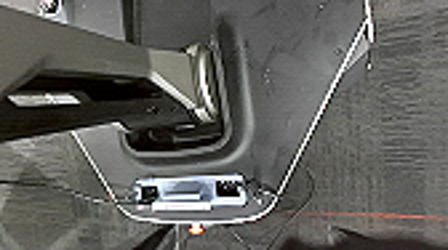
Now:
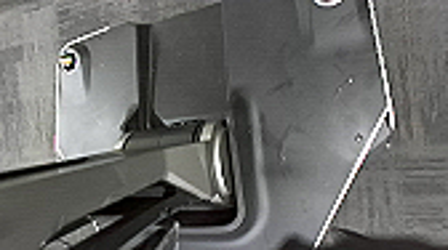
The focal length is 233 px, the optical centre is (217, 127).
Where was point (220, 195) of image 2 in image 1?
[206, 109]
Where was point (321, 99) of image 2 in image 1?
[303, 18]
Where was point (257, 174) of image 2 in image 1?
[243, 96]
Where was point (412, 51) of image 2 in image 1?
out of view
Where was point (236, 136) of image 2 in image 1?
[221, 62]
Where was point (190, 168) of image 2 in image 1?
[176, 74]
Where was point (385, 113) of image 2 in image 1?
[364, 26]
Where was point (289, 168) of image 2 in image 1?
[273, 88]
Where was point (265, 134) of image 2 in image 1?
[250, 57]
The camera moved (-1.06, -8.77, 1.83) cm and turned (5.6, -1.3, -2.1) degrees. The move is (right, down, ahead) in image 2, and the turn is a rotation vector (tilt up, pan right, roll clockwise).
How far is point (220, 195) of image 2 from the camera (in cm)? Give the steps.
Match in image 1: (206, 109)
Lens distortion: small
Without the rotation = (206, 109) rotated by (-5.6, 1.3, 2.1) degrees = (212, 132)
Parallax in y = 132 - 195 = -63 px
Pixels from centre = 132 - 127 = 5 px
Depth = (focal length · move down - pixels from centre · move ahead) / parallax = (233 · (-8.77) - 5 · 1.83) / (-63) = (-2043.41 - 9.15) / (-63) = -2052.56 / (-63) = 32.6 cm
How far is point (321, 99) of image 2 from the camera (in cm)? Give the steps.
Match in image 1: (303, 18)
Lens distortion: small
Without the rotation = (303, 18) rotated by (-5.6, 1.3, 2.1) degrees = (309, 47)
Parallax in y = 47 - 99 = -52 px
Pixels from centre = 47 - 127 = -80 px
Depth = (focal length · move down - pixels from centre · move ahead) / parallax = (233 · (-8.77) - (-80) · 1.83) / (-52) = (-2043.41 - (-146.4)) / (-52) = -1897.01 / (-52) = 36.5 cm
